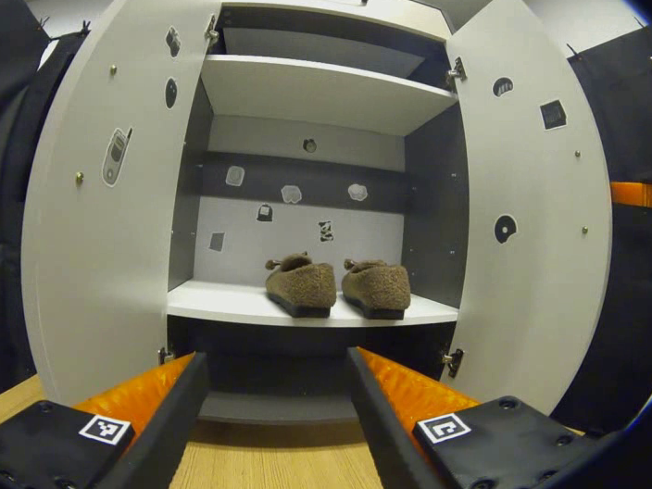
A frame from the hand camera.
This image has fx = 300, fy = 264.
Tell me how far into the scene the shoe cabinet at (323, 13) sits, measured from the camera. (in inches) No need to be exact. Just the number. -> 17
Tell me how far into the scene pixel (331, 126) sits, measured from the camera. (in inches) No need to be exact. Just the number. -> 27
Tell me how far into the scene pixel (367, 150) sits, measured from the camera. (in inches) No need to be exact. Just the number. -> 28
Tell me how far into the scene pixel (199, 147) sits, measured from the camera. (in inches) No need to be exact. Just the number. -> 22
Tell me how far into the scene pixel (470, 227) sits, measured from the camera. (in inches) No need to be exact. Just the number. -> 19
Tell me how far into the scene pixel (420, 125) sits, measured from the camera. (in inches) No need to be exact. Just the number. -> 26
